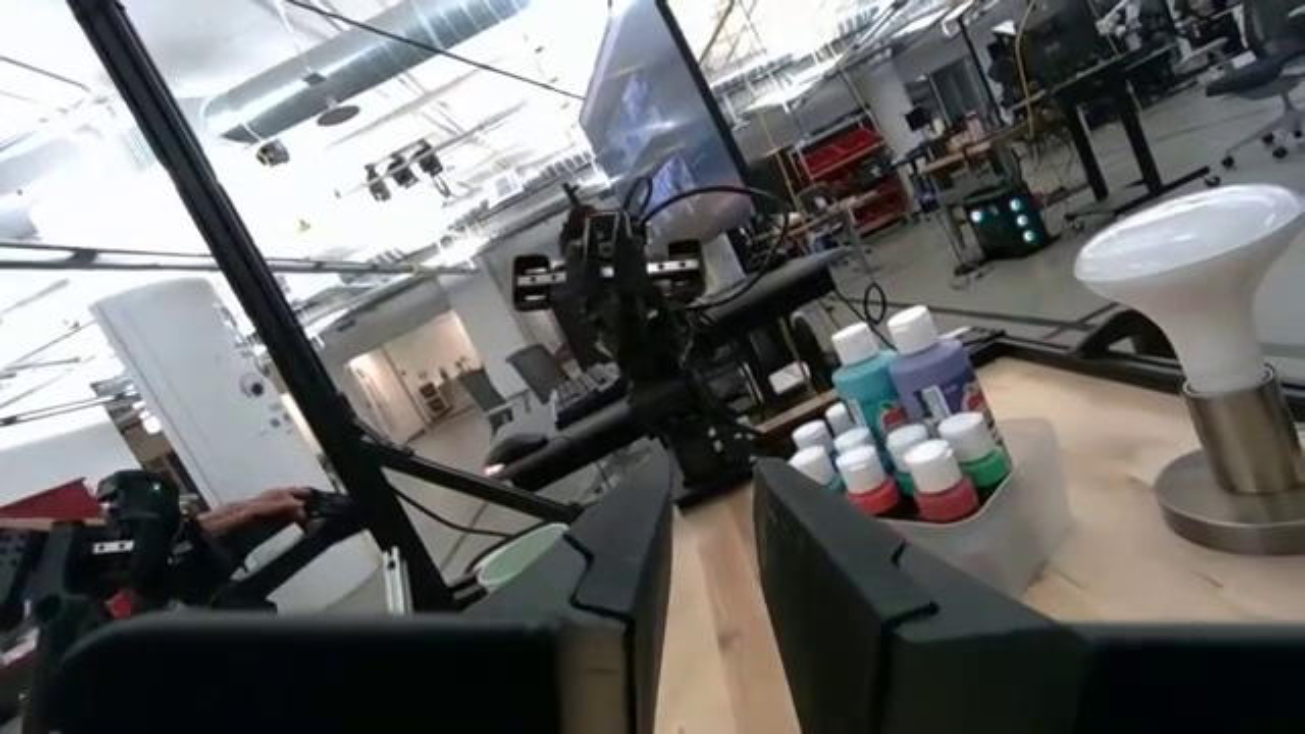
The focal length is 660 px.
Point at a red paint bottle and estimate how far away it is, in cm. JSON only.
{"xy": [945, 488], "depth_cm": 38.0}
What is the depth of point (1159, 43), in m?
3.998
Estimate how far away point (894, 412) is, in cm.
44.9
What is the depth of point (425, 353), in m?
4.923
